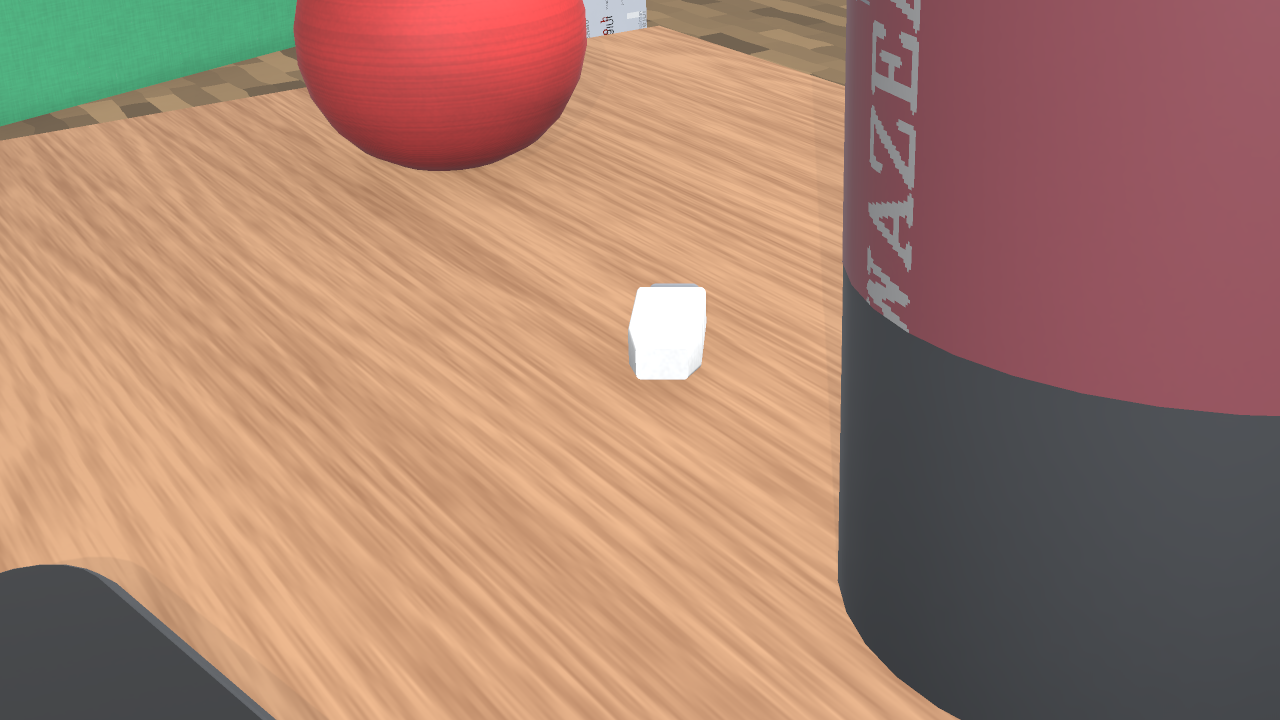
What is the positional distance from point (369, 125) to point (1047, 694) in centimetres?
20.3

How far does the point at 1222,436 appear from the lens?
0.460ft

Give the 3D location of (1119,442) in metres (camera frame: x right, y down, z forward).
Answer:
(0.042, 0.007, 0.144)

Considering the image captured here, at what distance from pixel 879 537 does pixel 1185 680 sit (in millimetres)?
34

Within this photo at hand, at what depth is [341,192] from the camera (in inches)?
13.04

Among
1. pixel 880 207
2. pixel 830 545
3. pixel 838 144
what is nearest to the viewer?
pixel 880 207

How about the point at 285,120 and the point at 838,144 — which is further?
the point at 285,120

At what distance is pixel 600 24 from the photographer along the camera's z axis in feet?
8.225

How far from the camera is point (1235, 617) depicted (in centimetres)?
14.7

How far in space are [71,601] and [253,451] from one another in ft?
0.170

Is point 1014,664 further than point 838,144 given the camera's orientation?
No

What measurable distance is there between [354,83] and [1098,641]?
20.5 cm

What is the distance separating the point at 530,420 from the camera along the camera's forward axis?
233 mm

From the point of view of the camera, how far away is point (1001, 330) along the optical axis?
147 millimetres

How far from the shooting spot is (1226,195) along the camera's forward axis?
0.132 metres

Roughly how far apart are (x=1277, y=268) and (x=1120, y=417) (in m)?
0.019

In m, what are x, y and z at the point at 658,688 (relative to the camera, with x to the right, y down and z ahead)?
(0.002, 0.035, 0.173)

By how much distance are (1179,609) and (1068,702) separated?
0.016 meters

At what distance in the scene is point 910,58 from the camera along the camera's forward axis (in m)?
0.147

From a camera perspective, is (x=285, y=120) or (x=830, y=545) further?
(x=285, y=120)

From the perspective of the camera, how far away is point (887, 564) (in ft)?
0.560

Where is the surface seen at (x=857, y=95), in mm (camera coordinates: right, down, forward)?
(21, -26, 160)

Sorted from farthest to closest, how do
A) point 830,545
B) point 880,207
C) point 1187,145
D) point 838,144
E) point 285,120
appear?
point 285,120, point 838,144, point 830,545, point 880,207, point 1187,145
